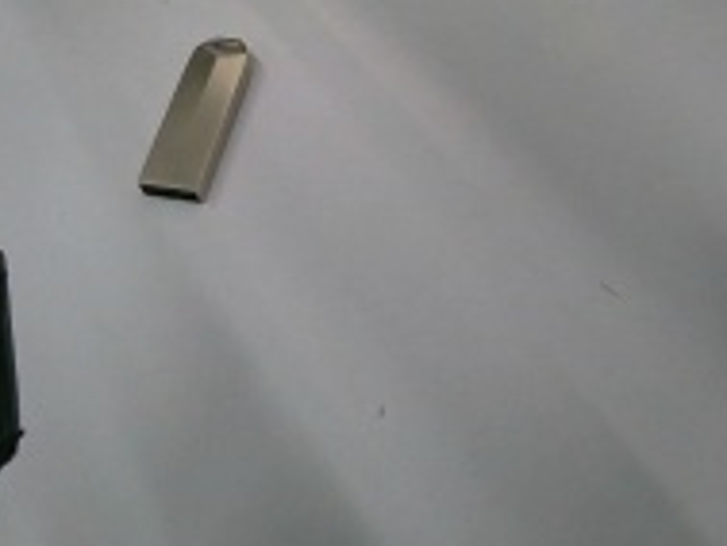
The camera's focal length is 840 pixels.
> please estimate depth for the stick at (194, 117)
about 16.2 centimeters
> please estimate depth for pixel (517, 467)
about 12.8 centimeters
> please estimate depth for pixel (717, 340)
about 13.5 centimeters
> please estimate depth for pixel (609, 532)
about 12.3 centimeters
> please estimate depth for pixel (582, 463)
about 12.8 centimeters
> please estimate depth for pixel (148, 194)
about 15.8 centimeters
